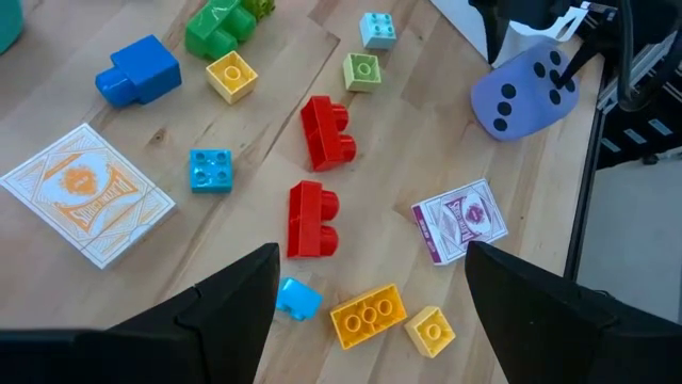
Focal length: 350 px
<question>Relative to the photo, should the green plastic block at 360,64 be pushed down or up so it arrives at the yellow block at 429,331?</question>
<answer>down</answer>
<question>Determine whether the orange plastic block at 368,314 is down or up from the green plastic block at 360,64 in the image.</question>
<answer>down</answer>
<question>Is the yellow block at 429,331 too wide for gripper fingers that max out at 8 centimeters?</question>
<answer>no</answer>
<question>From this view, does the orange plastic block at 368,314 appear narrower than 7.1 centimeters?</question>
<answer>yes</answer>
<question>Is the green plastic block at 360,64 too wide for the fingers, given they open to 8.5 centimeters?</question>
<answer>no</answer>
